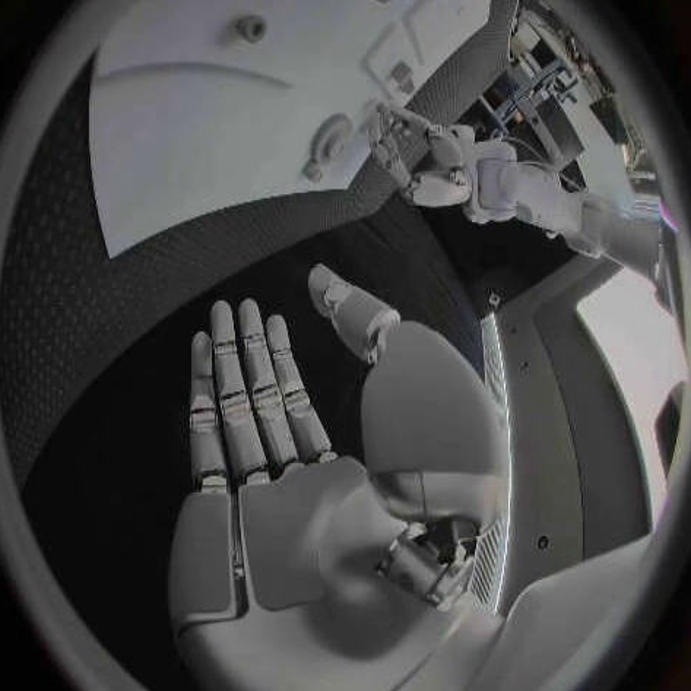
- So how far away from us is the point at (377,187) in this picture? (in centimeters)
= 50.5
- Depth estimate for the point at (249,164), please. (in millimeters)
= 144
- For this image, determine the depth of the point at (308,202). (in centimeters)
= 30.6
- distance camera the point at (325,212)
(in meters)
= 0.388
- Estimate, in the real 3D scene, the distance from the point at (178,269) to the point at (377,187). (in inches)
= 21.2
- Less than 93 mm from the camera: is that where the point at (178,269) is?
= No
